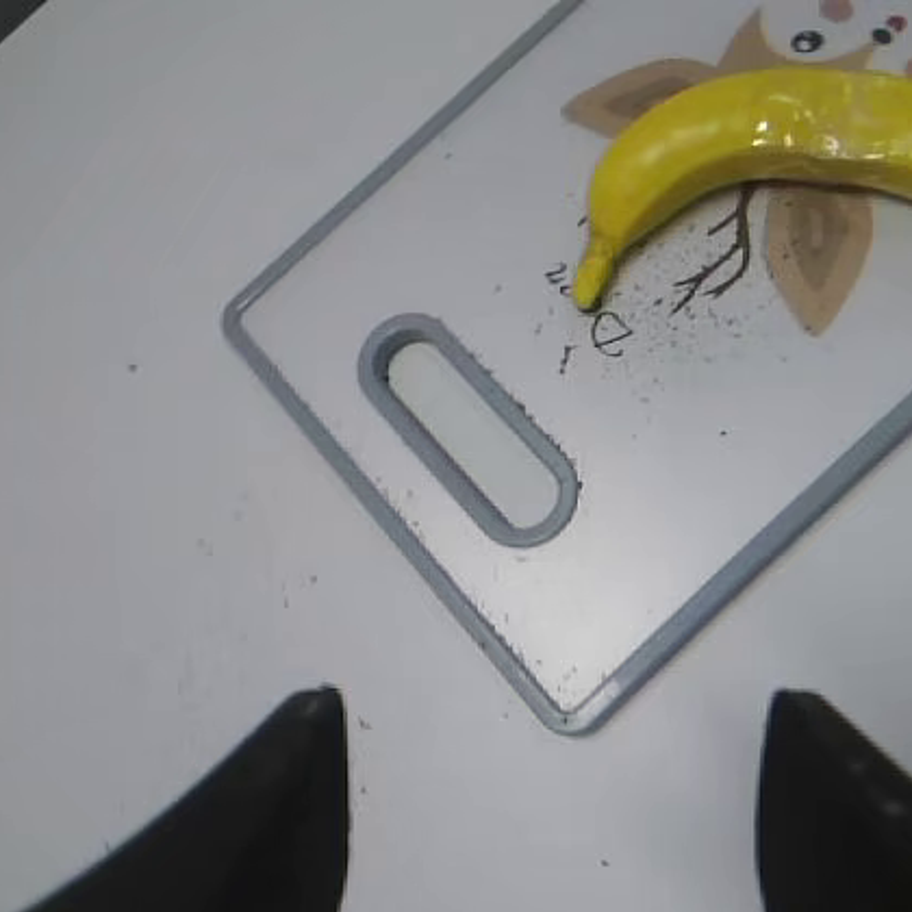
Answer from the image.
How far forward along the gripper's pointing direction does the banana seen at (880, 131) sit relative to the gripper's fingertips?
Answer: Still 10.8 inches.
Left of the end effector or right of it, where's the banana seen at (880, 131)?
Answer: I'm going with right.
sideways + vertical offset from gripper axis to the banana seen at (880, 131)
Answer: Go 4.4 inches right and 2.3 inches up.
